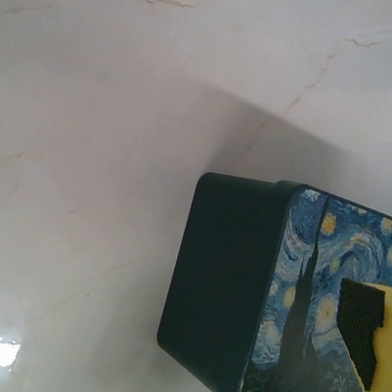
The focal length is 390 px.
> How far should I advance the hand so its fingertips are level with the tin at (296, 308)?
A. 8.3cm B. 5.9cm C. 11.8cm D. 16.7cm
A. 8.3cm
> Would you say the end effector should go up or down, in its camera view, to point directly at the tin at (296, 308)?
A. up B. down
B. down
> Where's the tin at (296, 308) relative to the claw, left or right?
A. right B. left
A. right
